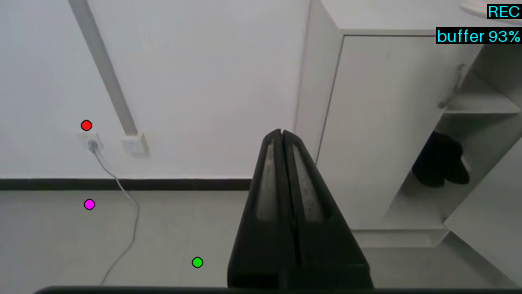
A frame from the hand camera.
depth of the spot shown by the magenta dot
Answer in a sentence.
That's 968 mm.

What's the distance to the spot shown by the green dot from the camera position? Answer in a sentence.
Its depth is about 822 mm.

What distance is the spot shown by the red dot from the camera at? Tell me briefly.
About 806 mm from the camera.

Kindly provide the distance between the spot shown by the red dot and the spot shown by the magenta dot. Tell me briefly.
Roughly 329 mm in a straight line.

